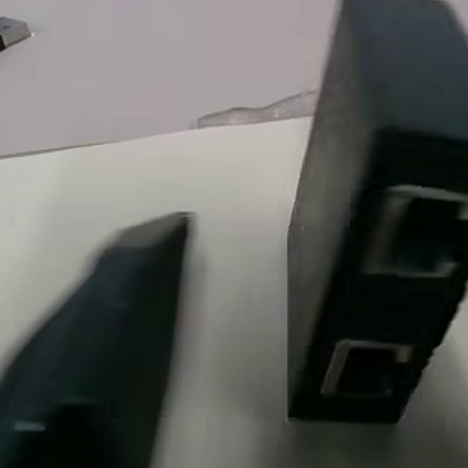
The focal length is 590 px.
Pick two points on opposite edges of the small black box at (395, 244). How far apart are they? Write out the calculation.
Physical size ≈ 6.3 cm
Edges: (354, 420), (451, 11)
Size in the image = sqrt((451 - 354)^2 + (420 - 11)^2) = 420 px
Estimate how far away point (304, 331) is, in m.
0.085
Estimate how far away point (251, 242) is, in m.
0.119
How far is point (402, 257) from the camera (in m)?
0.069
